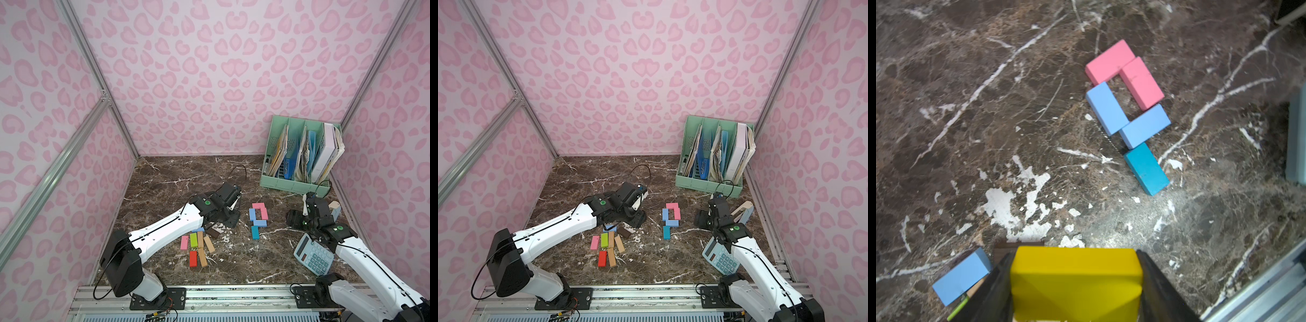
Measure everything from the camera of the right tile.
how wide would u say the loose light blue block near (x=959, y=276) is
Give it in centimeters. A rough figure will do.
Around 3 centimeters, I'd say.
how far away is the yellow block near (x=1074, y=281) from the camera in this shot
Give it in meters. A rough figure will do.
0.08 meters or so.
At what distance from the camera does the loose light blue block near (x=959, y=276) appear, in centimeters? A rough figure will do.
21 centimeters or so.
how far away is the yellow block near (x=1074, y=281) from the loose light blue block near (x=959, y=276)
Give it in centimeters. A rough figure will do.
Estimated: 21 centimeters.
